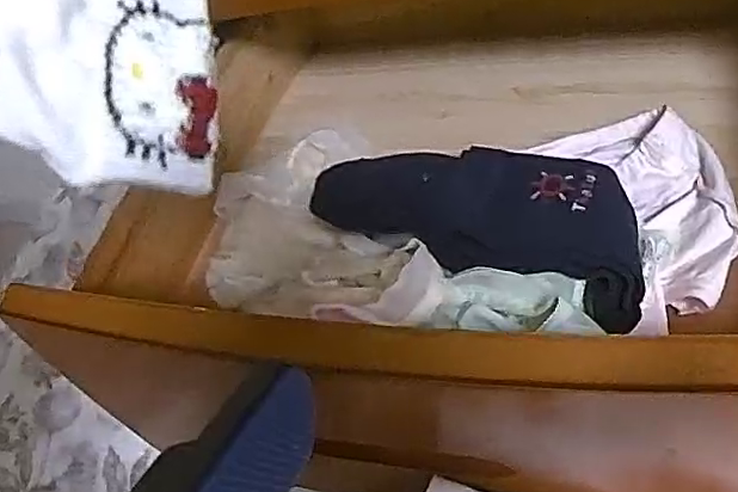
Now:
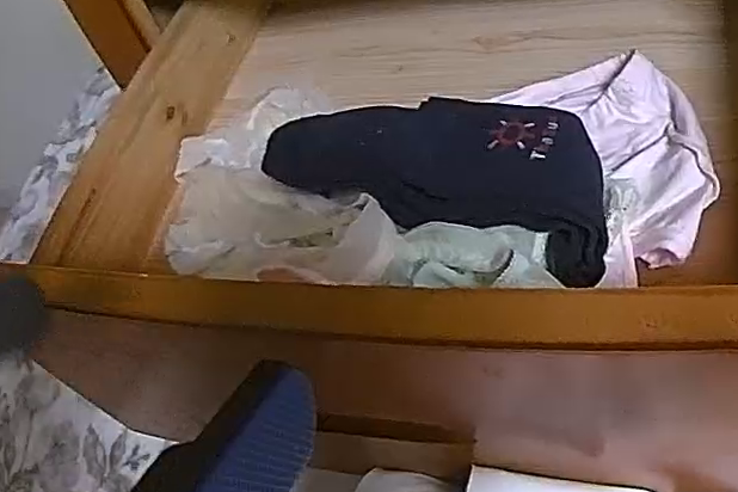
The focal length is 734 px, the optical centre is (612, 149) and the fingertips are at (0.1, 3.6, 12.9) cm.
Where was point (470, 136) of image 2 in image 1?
[512, 187]
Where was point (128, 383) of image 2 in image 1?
[154, 406]
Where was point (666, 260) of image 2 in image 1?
[696, 308]
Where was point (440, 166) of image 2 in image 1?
[484, 214]
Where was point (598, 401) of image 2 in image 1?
[629, 440]
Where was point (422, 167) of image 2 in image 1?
[467, 214]
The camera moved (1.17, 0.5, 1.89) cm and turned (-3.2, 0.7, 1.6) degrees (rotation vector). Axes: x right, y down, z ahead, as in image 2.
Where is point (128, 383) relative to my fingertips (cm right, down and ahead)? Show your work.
In image 1: (154, 406)
Lens distortion: too large to triangulate
Estimated depth ≈ 25.9 cm
Right of the camera ≈ -21.2 cm
Down from the camera ≈ 10.3 cm
Offset = (right, down, depth) - fingertips = (-21.2, 10.3, 25.9) - (0.1, 3.6, 12.9) = (-21.3, 6.7, 13.0) cm
Between the fingers? no
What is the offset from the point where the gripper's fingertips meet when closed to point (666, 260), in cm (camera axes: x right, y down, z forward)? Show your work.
In image 1: (696, 308)
Lens distortion: small
With the camera's turn undone = (696, 308) rotated by (3.2, -0.7, -1.6) degrees = (690, 263)
Disparity in x = 690 - 666 = 24 px
Pixels from centre = 690 - 612 = 78 px
Depth = (focal length * move right - pixels from centre * move ahead) / disparity = (734 * 1.17 - 78 * 1.89) / 24 = (858.78 - 147.42) / 24 = 711.36 / 24 = 29.6 cm
Right of the camera = (x - centre x) * depth / focal length = (666 - 612) * 29.6 / 734 = 2.2 cm
Down from the camera = (y - centre y) * depth / focal length = (260 - 149) * 29.6 / 734 = 4.5 cm
Offset = (right, down, depth) - fingertips = (2.2, 4.5, 29.6) - (0.1, 3.6, 12.9) = (2.1, 0.9, 16.7) cm
Between the fingers? no
